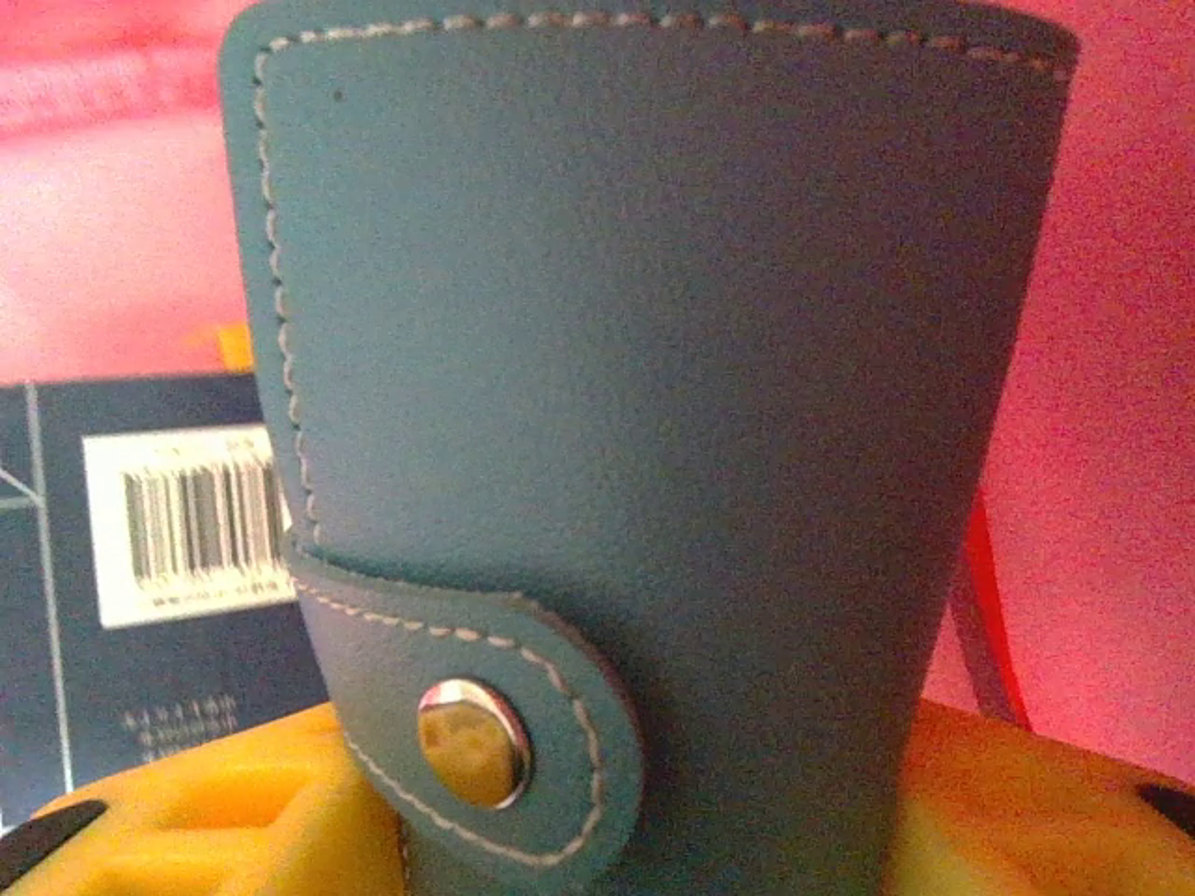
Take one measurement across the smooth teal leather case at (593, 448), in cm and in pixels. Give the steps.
Physical size ≈ 6.3 cm
Edge pixels: (273, 448), (984, 448)
Apparent size = 984 − 273 = 711 px
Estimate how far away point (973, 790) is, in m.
0.065
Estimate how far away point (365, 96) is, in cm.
5.1
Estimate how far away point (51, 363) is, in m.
0.163
